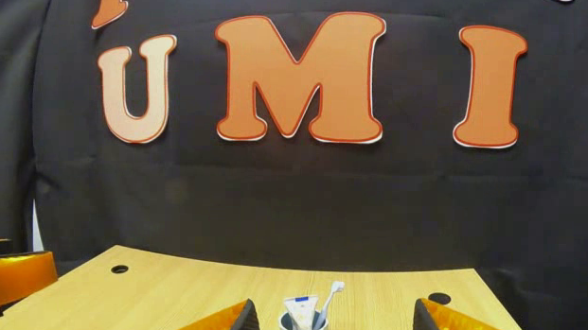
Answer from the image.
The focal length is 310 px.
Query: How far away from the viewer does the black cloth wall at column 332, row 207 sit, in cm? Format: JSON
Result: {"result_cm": 63.8}
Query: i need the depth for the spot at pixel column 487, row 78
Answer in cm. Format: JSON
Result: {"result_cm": 48.7}
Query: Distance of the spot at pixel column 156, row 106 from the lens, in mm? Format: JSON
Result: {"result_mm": 657}
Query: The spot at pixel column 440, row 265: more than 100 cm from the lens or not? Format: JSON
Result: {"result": false}
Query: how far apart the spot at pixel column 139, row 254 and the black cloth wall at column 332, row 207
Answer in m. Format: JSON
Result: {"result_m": 0.574}
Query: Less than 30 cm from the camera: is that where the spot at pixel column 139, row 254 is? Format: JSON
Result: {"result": false}
